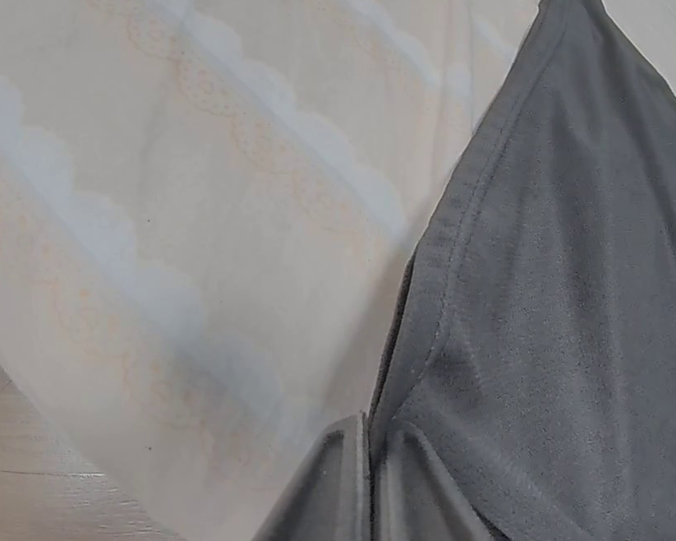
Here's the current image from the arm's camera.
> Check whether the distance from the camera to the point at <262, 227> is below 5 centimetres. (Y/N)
N
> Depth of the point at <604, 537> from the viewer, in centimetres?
13.9 centimetres
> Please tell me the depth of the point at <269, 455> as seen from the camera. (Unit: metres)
0.118 metres
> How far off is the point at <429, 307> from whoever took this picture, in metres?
0.133 metres
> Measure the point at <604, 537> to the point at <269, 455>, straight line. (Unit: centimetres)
13.7 centimetres
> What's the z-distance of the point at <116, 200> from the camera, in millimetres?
117 millimetres
